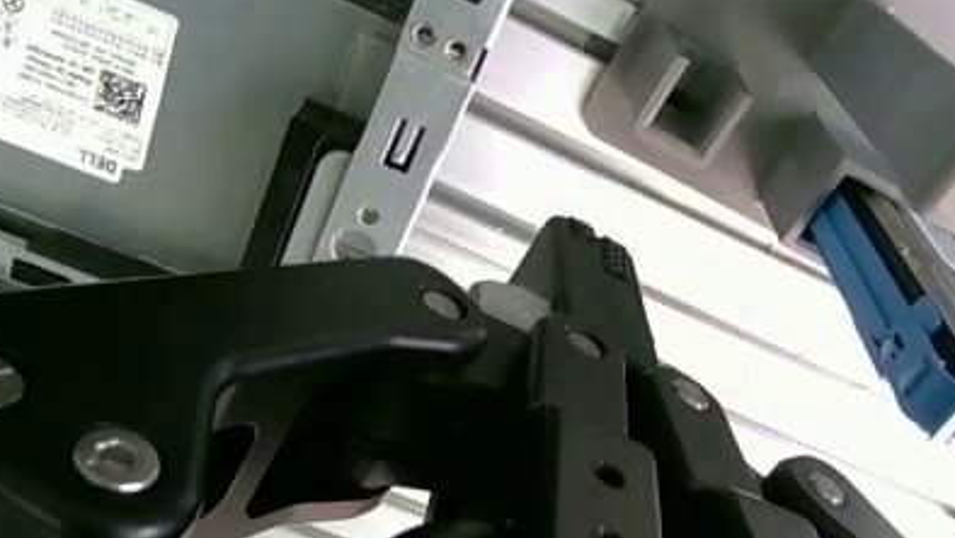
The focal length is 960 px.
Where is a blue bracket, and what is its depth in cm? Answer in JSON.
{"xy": [898, 325], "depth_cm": 26.9}
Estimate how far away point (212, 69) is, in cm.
20.3
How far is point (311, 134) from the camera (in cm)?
19.9
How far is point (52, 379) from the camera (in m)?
0.079
